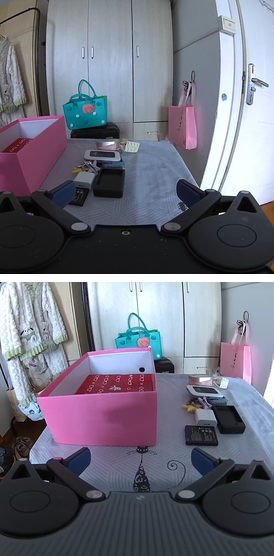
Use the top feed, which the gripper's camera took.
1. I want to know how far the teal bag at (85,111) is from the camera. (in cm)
103.5 cm
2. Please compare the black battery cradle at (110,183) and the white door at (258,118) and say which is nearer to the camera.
the black battery cradle
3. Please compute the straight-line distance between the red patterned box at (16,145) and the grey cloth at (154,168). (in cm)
45.8 cm
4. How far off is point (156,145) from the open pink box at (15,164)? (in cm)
43.6 cm
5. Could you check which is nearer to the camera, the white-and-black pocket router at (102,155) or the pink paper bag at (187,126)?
the white-and-black pocket router
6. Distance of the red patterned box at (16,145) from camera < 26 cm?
no
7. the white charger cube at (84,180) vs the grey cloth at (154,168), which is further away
the grey cloth
